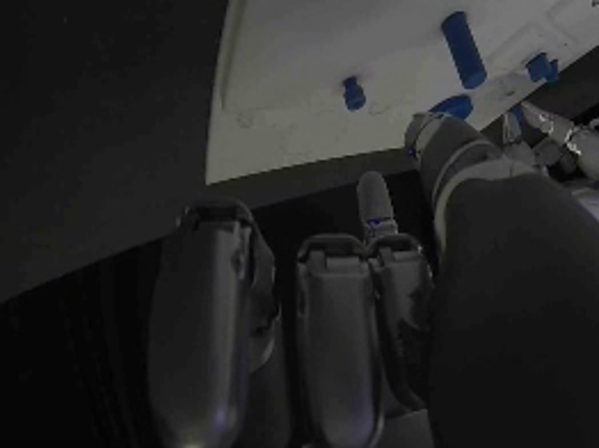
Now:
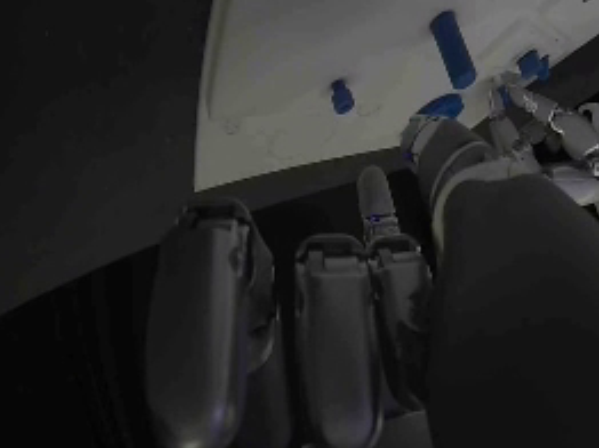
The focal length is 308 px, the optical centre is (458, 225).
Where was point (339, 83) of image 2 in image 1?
[351, 80]
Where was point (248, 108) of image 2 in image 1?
[261, 102]
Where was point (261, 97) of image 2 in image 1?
[275, 91]
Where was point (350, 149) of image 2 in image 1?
[360, 148]
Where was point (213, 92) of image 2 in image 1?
[228, 84]
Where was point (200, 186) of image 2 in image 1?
[211, 179]
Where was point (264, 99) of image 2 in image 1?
[277, 93]
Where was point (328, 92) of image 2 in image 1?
[340, 89]
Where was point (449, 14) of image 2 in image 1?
[460, 15]
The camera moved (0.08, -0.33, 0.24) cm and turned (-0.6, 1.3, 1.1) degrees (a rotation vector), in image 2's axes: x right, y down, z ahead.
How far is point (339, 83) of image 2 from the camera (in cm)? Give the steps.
Match in image 1: (351, 80)
Lens distortion: too large to triangulate
Depth ≈ 17.3 cm
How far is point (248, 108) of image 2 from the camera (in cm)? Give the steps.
Match in image 1: (261, 102)
Lens distortion: too large to triangulate
Depth ≈ 14.4 cm
